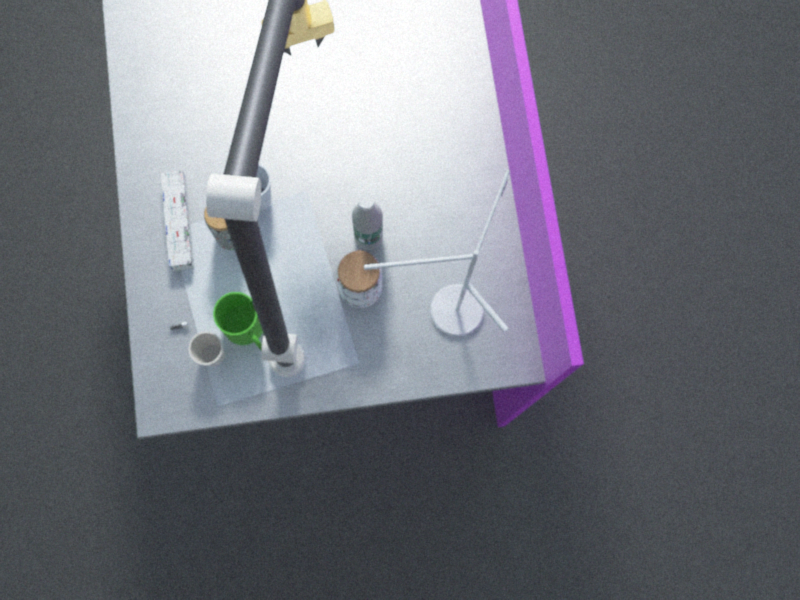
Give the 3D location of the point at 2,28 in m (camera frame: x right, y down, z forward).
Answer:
(-1.238, -0.846, 3.025)

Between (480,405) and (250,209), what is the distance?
170.3cm

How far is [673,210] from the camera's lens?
292.2 cm

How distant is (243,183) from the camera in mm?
1188

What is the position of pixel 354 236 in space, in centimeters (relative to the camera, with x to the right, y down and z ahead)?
(-9.2, -12.8, 195.3)

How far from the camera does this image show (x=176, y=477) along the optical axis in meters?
2.729

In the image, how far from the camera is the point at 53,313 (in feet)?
9.277

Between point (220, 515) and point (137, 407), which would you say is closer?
point (137, 407)

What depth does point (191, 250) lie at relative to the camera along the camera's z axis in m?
1.959

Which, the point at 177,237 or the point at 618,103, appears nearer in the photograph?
the point at 177,237

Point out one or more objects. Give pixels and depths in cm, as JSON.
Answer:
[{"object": "mug", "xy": [238, 319], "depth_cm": 194.5}, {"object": "jar", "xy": [358, 280], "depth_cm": 183.1}]

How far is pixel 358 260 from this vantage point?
1.839 meters

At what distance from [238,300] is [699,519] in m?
1.544

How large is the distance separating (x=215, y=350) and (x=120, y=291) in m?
1.028

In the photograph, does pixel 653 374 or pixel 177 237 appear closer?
pixel 177 237

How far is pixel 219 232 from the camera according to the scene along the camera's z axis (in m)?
1.859

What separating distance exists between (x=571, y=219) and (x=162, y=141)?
52.88 inches

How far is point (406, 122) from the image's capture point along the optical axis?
2.049 meters
